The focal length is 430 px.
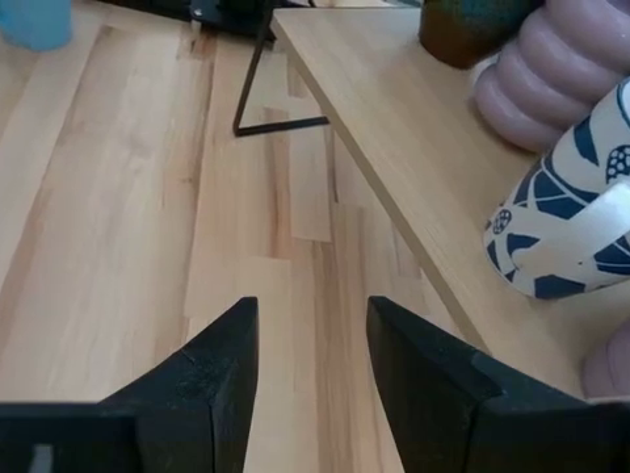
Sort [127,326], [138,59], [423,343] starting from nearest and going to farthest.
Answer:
[423,343], [127,326], [138,59]

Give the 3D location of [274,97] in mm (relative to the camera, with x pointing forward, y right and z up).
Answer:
(516, -50, 168)

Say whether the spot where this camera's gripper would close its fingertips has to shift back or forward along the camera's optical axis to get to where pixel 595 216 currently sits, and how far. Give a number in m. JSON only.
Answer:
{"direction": "forward", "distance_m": 0.076}

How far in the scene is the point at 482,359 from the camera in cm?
7.4

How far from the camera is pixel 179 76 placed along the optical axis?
1.586 ft

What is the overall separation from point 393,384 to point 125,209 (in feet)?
1.127

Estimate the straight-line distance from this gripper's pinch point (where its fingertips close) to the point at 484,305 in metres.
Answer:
0.180

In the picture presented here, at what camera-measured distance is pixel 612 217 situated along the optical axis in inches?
7.21

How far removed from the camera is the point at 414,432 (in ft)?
0.265

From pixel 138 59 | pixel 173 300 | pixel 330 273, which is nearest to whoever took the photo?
pixel 173 300

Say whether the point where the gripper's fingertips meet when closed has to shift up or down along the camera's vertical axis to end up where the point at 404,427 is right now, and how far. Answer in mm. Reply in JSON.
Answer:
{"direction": "down", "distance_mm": 18}

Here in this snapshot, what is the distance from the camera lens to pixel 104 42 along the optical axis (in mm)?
473

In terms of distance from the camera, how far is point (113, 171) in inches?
15.29

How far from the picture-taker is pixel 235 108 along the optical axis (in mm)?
486

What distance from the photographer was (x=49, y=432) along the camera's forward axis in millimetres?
32

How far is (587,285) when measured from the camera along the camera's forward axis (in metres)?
0.244

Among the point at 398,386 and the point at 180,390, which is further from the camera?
the point at 398,386

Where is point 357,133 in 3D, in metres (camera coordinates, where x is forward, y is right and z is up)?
(0.304, 0.029, 0.073)

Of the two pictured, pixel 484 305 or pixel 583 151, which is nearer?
pixel 583 151

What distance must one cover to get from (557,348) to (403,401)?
21.6cm

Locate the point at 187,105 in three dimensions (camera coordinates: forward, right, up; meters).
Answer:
(0.463, -0.143, 0.145)

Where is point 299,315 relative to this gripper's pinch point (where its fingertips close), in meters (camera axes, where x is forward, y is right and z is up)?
(0.268, -0.015, -0.051)

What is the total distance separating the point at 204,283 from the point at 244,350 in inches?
11.70

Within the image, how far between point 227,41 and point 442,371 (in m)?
0.565

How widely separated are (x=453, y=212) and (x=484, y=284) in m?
0.053

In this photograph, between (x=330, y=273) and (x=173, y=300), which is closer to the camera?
(x=173, y=300)

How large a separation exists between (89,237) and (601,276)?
36.1 centimetres
